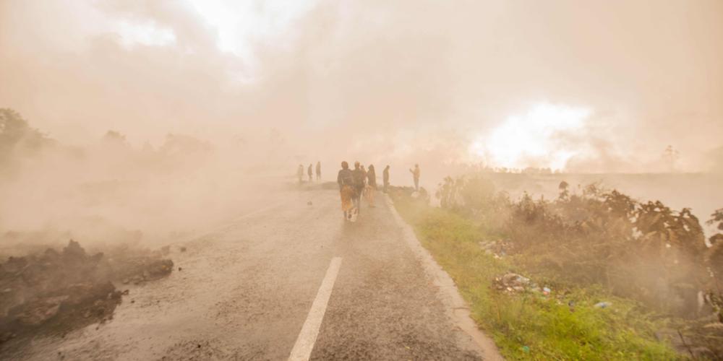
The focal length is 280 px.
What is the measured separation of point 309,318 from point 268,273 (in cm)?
190

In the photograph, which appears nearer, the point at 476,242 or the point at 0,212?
the point at 476,242

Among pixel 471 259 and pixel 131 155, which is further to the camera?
pixel 131 155

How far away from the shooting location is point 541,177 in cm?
2723

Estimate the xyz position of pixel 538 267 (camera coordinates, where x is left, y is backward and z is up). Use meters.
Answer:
(-3.51, -5.60, -1.72)

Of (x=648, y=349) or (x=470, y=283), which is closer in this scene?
(x=648, y=349)

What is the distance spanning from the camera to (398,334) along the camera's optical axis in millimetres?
3186

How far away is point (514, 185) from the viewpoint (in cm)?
2675

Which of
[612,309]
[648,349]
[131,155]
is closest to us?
[648,349]

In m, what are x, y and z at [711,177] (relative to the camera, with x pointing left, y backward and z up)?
(-26.15, -21.19, 0.19)

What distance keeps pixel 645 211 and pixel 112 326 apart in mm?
8573

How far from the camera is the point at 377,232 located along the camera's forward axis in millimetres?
8555

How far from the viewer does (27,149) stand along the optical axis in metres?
21.8

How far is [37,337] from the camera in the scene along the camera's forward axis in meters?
3.18

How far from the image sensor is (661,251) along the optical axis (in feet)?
14.5

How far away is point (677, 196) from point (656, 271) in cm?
2669

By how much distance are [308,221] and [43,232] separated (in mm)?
7590

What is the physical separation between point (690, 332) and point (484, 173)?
2217 cm

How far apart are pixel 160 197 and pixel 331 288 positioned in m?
17.1

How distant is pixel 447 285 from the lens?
4.73 m

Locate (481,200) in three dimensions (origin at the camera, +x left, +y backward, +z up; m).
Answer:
(-4.83, -11.43, -0.80)

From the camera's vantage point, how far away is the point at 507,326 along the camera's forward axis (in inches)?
134

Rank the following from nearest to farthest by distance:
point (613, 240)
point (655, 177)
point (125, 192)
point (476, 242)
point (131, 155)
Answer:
point (613, 240) < point (476, 242) < point (125, 192) < point (655, 177) < point (131, 155)
